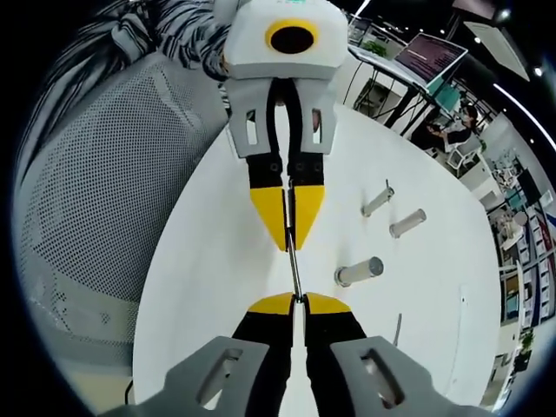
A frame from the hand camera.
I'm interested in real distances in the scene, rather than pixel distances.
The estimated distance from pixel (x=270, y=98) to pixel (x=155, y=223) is 8.0 inches.
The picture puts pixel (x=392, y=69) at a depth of 13.3 inches.
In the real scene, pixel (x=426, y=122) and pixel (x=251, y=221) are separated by 90.7 inches, point to point.
